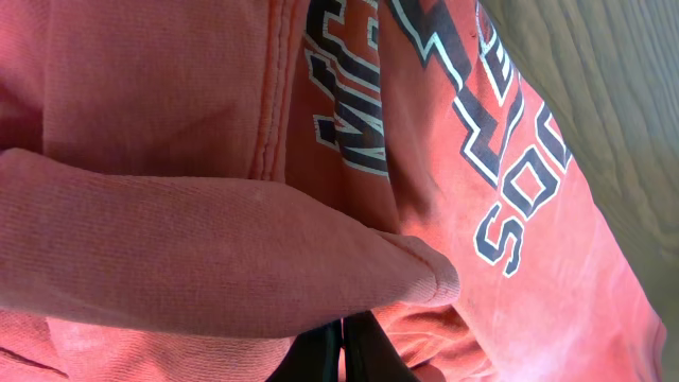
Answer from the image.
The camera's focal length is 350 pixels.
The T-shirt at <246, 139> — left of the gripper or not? Yes.
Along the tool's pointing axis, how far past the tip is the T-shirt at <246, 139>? 0.017 m.
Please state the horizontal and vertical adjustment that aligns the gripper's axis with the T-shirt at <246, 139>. Left by 0.024 m / up by 0.045 m.
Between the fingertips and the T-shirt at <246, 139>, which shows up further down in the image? The fingertips.
